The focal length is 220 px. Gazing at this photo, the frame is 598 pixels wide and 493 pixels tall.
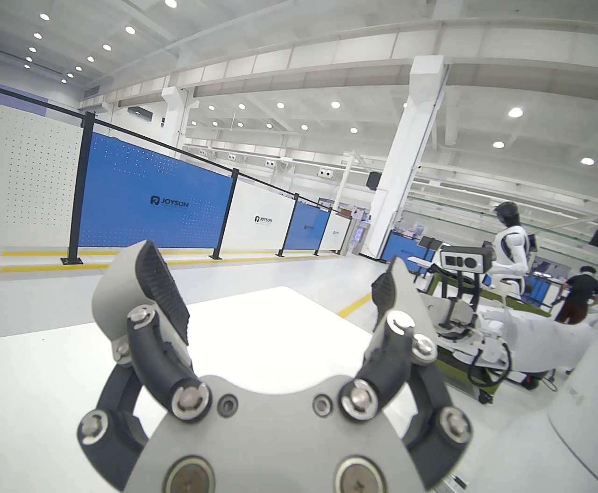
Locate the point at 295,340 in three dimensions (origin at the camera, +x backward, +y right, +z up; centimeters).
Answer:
(-60.4, 3.2, -24.8)

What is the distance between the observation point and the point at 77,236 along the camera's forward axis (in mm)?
1689

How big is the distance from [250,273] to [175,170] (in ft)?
4.46

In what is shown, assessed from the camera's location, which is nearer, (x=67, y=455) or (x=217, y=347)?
(x=67, y=455)

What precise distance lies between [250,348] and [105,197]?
1959 mm

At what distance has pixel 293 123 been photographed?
21.804 feet

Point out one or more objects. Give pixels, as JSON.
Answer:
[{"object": "white column", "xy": [411, 154]}]

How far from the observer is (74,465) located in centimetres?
21.8

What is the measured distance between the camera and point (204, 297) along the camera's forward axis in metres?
1.86

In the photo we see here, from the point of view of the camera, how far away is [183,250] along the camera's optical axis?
8.756 feet

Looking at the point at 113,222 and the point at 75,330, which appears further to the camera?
the point at 113,222

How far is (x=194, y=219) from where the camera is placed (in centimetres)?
248.2

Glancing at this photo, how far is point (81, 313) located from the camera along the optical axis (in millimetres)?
1236

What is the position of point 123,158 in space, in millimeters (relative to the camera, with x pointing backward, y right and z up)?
(-1762, -1301, 745)

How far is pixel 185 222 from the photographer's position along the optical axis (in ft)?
7.91

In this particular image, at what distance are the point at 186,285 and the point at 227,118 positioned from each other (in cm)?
688.2

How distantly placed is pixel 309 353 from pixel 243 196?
2.61m

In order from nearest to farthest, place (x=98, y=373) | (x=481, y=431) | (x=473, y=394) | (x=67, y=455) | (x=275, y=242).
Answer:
1. (x=67, y=455)
2. (x=98, y=373)
3. (x=481, y=431)
4. (x=473, y=394)
5. (x=275, y=242)
